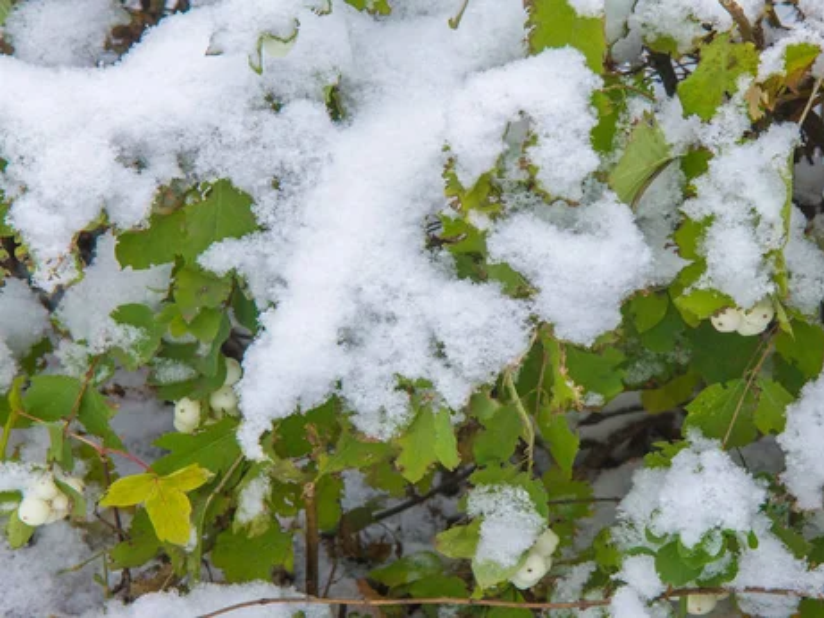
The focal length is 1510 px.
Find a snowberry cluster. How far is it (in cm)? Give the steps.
Pixel: (215, 400)
Opposite edges: (176, 429), (240, 375)
Apparent size = √((240 − 176)² + (429 − 375)²) = 84 px
Physical size ≈ 3.2 cm
Depth = focal length × physical size ÷ apparent size = 1510 × 3.2 ÷ 84 = 57.5 cm
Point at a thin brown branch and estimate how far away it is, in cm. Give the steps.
Pixel: (311, 540)
Opposite edges: (310, 483), (313, 595)
Apparent size = √((313 − 310)² + (595 − 483)²) = 112 px
Physical size ≈ 4.7 cm
Depth = focal length × physical size ÷ apparent size = 1510 × 4.7 ÷ 112 = 63.4 cm
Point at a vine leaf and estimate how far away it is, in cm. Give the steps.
Pixel: (640, 161)
Opposite edges: (622, 200), (658, 127)
Apparent size = √((658 − 622)² + (200 − 127)²) = 81 px
Physical size ≈ 2.8 cm
Depth = focal length × physical size ÷ apparent size = 1510 × 2.8 ÷ 81 = 52.2 cm
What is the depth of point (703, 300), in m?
0.51
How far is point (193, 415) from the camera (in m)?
0.58
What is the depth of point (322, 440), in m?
0.56
